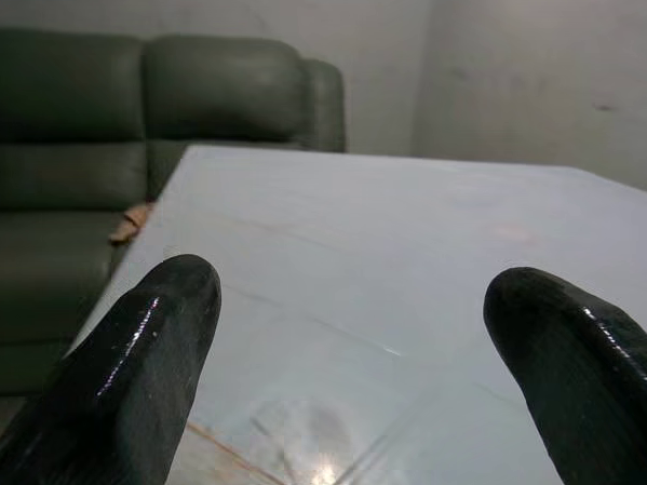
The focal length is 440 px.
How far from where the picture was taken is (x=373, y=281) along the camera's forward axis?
0.37 m

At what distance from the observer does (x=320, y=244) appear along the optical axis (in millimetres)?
427

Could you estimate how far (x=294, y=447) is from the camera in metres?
0.21

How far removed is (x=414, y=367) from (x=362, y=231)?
8.62 inches

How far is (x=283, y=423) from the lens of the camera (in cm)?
22.1

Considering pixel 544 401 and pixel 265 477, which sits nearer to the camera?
pixel 544 401

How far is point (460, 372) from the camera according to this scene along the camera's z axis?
0.878ft

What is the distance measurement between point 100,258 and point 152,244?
2.048 feet

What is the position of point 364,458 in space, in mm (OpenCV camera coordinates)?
(19, 102, 206)

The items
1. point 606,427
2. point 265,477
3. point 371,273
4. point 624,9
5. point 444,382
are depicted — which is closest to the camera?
point 606,427

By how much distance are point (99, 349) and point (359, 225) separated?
1.407 feet

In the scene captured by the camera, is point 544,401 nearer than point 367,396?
Yes

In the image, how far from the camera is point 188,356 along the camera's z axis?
82 millimetres

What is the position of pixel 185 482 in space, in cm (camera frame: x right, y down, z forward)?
(-6.0, 10.4, 18.8)

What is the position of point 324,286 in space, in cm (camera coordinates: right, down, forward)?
(0.1, 3.6, 35.2)

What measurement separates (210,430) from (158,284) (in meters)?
0.16

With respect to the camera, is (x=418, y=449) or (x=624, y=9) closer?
(x=418, y=449)

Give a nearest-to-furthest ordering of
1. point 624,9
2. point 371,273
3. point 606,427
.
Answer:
point 606,427, point 371,273, point 624,9

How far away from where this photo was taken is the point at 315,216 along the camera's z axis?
50.0cm

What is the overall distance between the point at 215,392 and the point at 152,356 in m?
0.19

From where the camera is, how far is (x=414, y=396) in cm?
24.6

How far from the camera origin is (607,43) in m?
0.91

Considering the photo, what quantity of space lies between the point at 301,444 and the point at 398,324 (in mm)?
124
